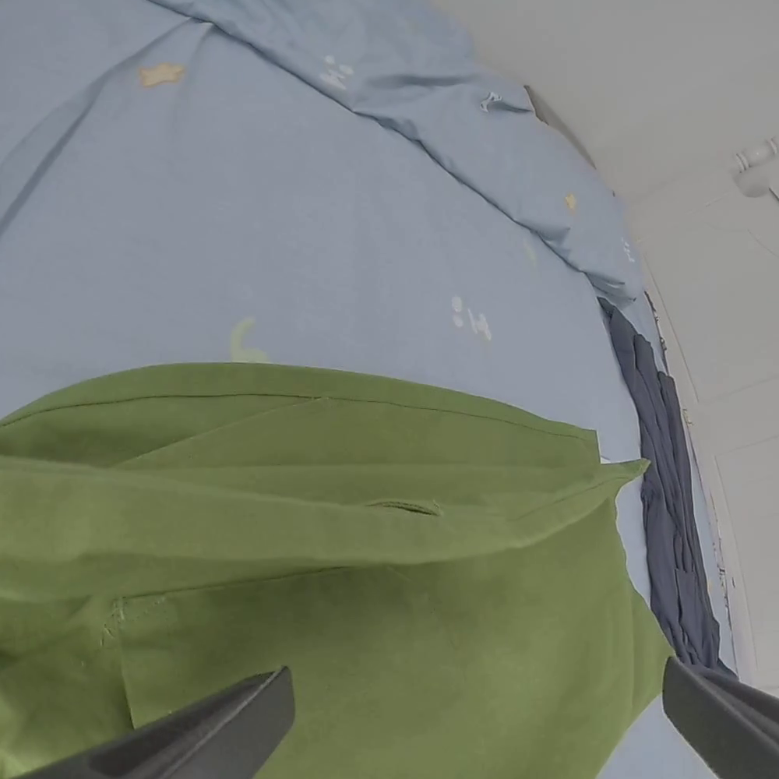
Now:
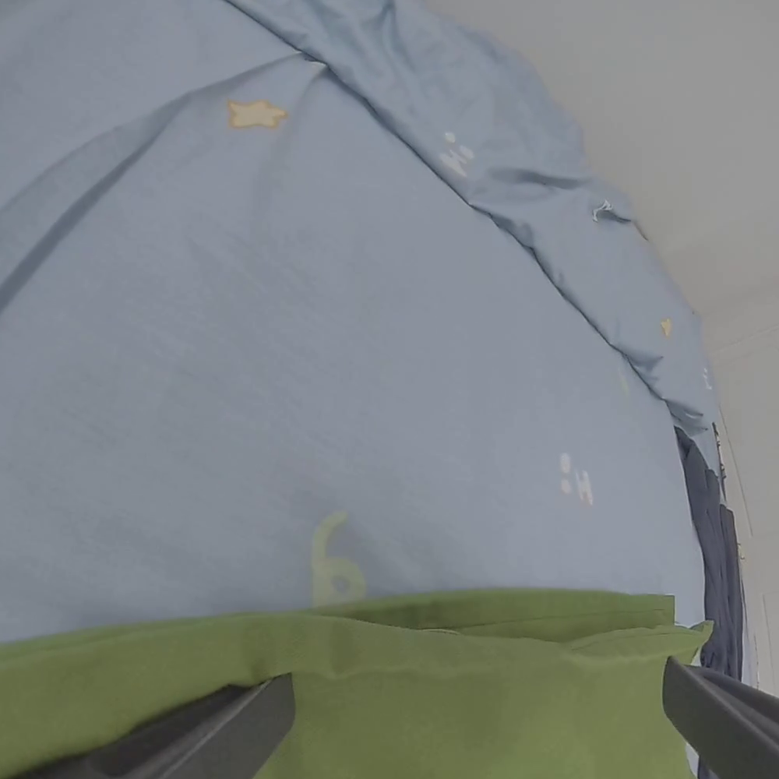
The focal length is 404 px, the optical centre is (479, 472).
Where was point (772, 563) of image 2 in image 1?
[720, 425]
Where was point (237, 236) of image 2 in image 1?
[160, 157]
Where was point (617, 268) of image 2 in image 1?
[510, 150]
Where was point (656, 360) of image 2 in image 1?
[564, 232]
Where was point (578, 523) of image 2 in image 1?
[475, 351]
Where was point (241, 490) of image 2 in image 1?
[178, 305]
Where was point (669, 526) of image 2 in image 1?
[590, 376]
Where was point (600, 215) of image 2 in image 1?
[490, 106]
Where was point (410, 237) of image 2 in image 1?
[297, 142]
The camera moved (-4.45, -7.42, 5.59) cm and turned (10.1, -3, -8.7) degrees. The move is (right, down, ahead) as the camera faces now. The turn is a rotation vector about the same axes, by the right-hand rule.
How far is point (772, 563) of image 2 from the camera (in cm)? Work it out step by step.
In image 1: (720, 425)
Lens distortion: too large to triangulate
Depth ≈ 76.4 cm
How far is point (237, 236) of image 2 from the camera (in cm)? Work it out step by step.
In image 1: (160, 157)
Lens distortion: too large to triangulate
Depth ≈ 13.4 cm
